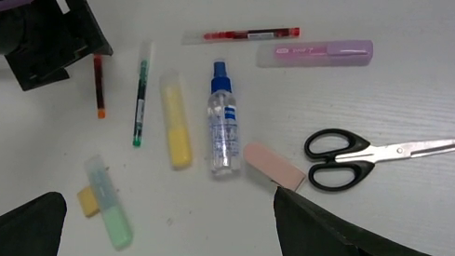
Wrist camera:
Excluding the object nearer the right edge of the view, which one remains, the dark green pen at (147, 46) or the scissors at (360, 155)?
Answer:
the dark green pen
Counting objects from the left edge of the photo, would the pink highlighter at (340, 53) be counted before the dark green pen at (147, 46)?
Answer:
no
